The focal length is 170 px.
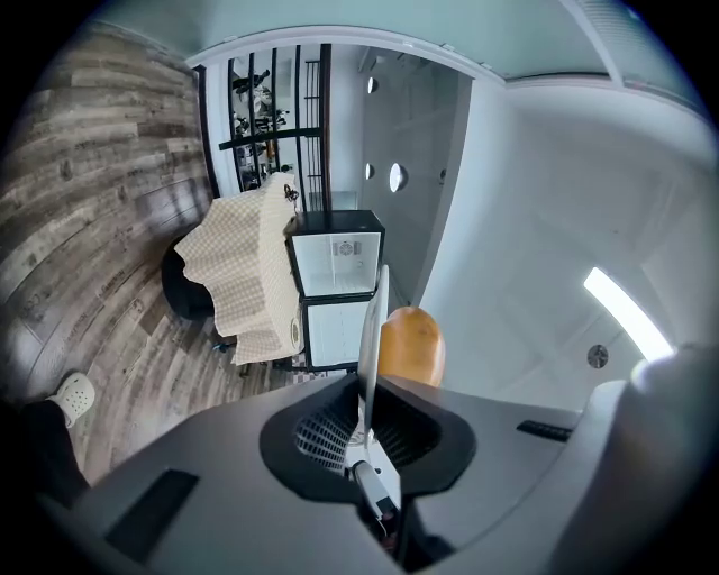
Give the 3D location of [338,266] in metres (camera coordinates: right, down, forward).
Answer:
(-0.160, -0.148, 1.149)

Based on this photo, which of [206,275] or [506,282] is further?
[506,282]

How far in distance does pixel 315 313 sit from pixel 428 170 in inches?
123.63

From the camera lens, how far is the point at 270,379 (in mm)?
1808

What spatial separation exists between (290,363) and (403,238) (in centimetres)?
330.3

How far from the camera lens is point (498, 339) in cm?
241.1

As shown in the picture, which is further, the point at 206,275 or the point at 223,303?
the point at 223,303

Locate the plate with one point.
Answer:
(370, 327)

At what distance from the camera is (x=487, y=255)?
2101 mm

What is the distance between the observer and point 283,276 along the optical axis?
0.747 meters

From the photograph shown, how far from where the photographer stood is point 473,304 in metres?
2.738

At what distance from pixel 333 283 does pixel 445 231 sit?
1.439 meters

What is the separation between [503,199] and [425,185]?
5.099ft

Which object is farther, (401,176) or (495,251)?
(401,176)

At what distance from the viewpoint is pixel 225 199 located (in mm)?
464

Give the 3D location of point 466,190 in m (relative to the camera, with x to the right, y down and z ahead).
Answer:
(1.083, -1.015, 1.450)

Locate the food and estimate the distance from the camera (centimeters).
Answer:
[412,347], 12.8 centimeters

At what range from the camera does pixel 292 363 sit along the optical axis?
53.83 inches

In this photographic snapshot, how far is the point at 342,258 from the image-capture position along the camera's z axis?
111.5 centimetres
